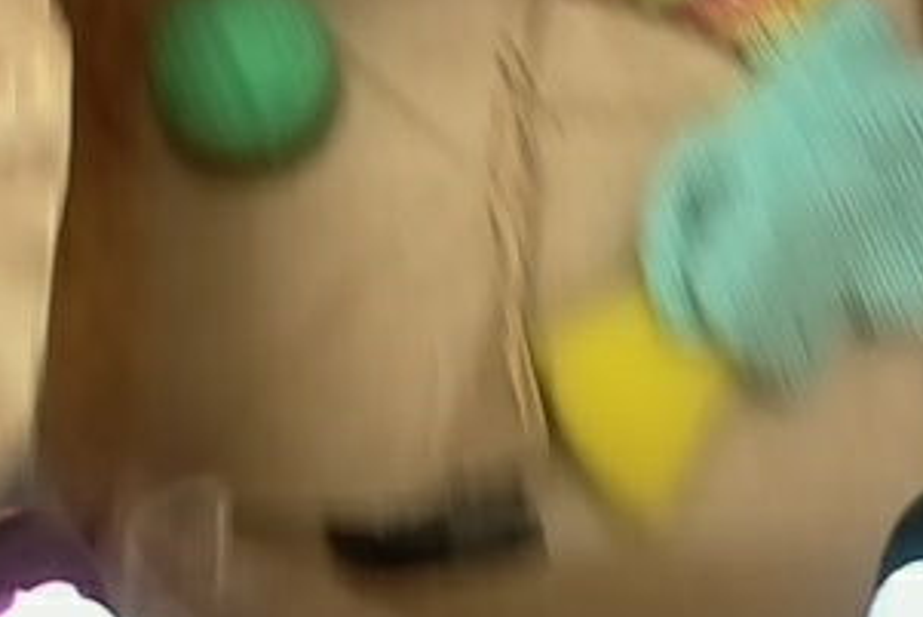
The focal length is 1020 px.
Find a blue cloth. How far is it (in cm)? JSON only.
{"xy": [829, 213], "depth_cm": 19.2}
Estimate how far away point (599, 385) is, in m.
0.205
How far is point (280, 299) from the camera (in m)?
0.234
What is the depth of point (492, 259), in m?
0.233
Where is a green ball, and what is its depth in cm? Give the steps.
Pixel: (243, 50)
Edges: (151, 67), (335, 67)
Size in pixels = 335 - 151 = 184 px
True size ~ 3.9 cm
Depth = focal length * true size / size in pixels = 1020 * 3.9 / 184 = 21.6 cm
